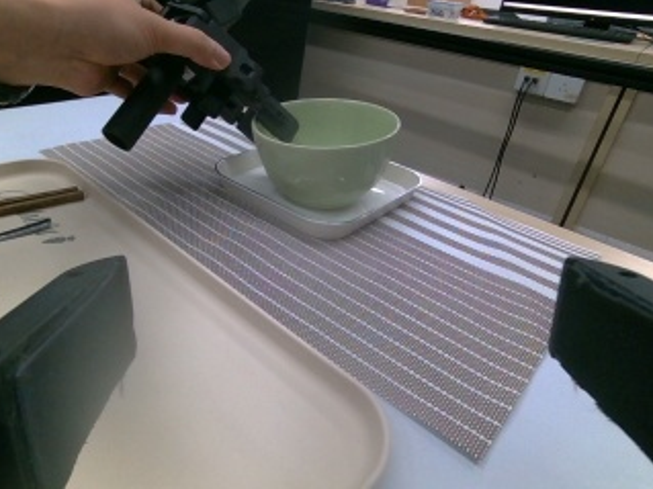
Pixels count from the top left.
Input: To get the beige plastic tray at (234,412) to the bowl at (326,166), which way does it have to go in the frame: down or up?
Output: up
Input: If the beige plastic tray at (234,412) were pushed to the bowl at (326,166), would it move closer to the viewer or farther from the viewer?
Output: farther
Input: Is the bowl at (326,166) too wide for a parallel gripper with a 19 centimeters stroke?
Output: nope
